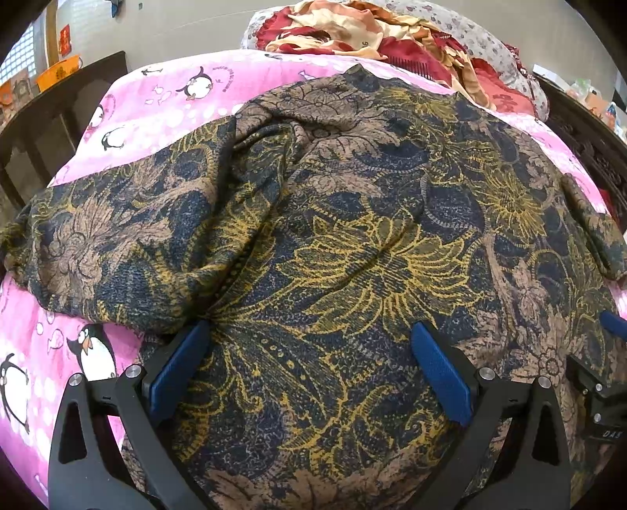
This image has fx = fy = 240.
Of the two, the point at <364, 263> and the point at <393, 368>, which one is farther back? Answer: point at <364, 263>
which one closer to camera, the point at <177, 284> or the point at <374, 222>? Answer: point at <177, 284>
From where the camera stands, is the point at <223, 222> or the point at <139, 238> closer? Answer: point at <139, 238>
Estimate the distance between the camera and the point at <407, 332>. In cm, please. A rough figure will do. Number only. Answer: 10
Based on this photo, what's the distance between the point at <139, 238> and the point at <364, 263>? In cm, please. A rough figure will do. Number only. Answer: 12
